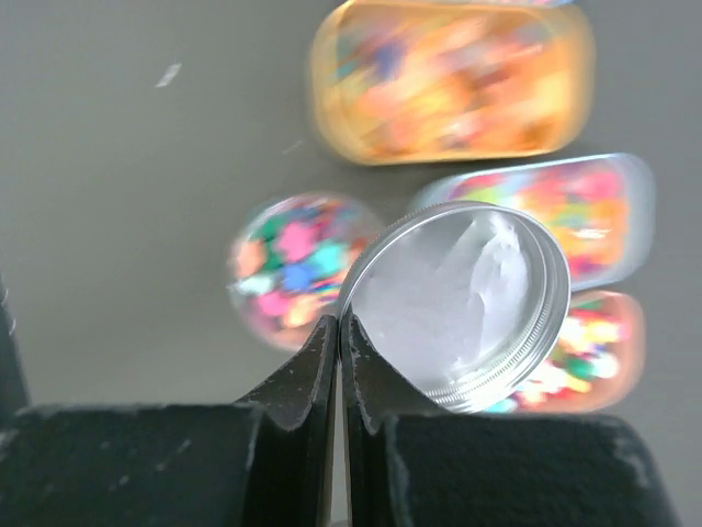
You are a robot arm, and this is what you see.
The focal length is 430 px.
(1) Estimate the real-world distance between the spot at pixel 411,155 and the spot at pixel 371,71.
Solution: 0.063 meters
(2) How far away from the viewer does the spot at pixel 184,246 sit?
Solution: 0.294 meters
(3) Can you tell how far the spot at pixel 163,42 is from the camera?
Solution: 0.270 meters
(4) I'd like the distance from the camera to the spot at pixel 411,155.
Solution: 0.301 meters
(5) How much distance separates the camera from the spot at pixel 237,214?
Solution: 0.300 meters
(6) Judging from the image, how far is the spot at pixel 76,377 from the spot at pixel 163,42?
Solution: 0.229 meters
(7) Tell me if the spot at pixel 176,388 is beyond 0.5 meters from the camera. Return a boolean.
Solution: false
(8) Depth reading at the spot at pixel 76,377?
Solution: 0.289 meters
